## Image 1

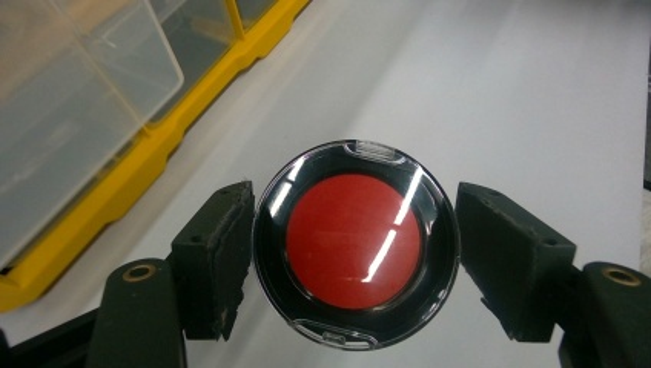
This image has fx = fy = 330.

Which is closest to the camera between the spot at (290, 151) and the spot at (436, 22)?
spot at (290, 151)
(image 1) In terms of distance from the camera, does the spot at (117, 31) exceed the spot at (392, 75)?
no
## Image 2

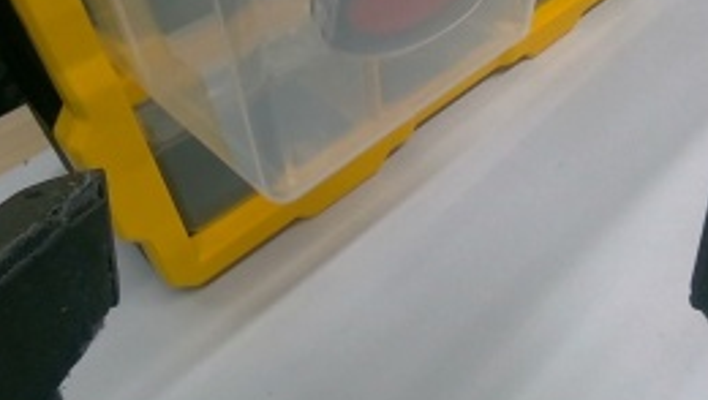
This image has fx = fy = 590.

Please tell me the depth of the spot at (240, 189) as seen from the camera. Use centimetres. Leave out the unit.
28.8
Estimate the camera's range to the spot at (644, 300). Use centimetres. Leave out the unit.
26.4
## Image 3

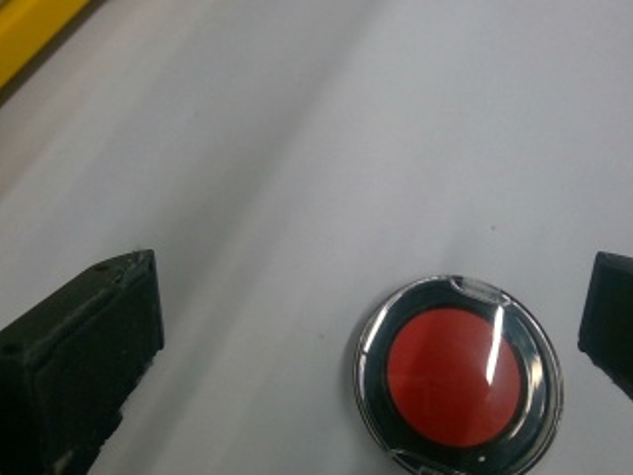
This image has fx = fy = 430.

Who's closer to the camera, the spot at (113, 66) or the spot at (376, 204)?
spot at (376, 204)
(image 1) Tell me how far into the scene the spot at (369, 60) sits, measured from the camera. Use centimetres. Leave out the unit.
31.8
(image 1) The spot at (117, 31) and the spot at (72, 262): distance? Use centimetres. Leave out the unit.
15.9
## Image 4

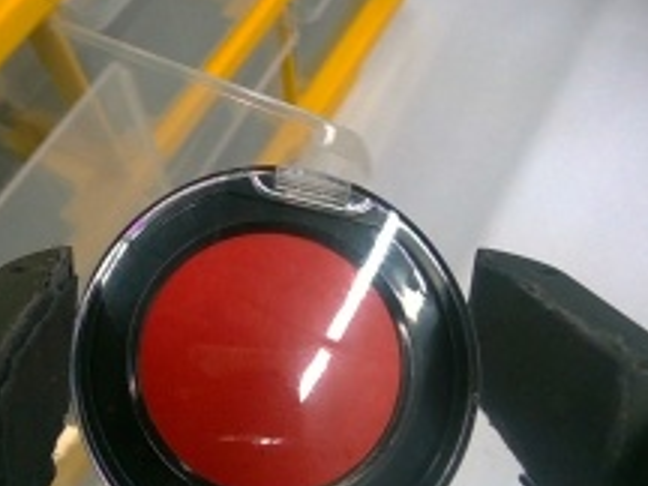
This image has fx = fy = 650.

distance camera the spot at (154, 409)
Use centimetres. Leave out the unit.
7.9
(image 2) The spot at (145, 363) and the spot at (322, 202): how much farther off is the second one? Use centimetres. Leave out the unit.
4.6
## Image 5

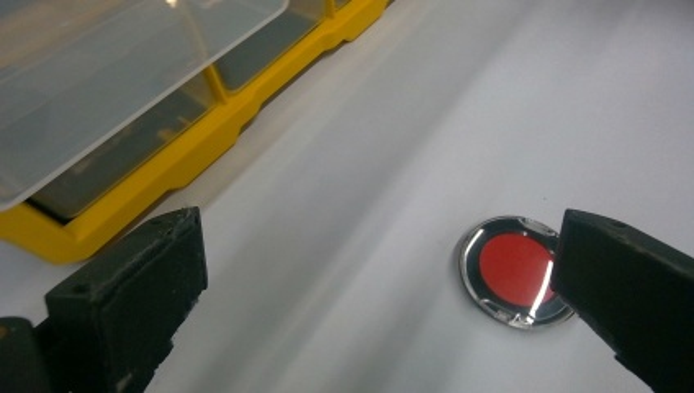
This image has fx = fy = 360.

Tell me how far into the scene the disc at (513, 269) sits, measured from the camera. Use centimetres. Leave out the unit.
18.6
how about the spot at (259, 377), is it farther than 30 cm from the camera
no
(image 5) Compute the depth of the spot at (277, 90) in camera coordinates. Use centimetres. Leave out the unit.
28.8
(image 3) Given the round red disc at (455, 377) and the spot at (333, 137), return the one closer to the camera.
round red disc at (455, 377)
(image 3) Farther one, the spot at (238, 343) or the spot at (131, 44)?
spot at (131, 44)
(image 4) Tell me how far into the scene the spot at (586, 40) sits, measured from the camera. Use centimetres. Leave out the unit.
44.3
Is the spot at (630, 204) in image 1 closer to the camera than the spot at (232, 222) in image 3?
no
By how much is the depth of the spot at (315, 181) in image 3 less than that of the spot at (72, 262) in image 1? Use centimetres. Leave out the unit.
6.3
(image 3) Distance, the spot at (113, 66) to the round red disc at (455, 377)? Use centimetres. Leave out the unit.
19.0
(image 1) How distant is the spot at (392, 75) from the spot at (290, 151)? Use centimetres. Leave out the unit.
12.2
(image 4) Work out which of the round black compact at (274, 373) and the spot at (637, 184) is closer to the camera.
round black compact at (274, 373)
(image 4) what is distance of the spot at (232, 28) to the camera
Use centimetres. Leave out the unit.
28.7
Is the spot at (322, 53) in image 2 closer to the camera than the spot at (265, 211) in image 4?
no
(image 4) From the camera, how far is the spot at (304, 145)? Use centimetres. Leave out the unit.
16.7
